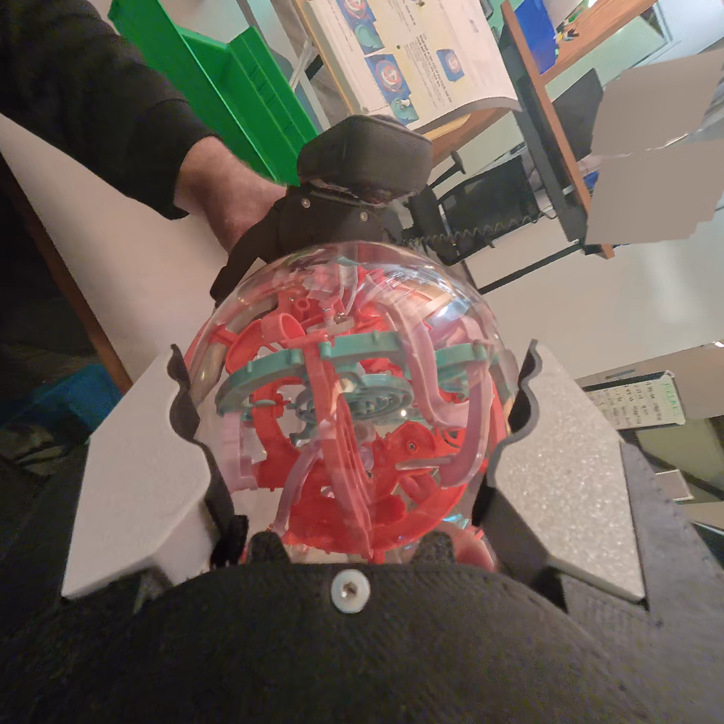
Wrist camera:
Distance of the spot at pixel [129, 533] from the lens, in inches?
Estimated at 2.3 inches.
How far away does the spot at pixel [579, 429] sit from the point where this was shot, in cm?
8.5 centimetres, roughly.
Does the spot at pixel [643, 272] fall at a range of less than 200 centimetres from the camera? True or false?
False
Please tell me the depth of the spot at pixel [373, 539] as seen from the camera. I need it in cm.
The depth is 11.4 centimetres.
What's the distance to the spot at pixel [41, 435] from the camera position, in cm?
The depth is 63.1 centimetres.
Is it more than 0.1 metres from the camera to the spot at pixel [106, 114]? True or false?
True
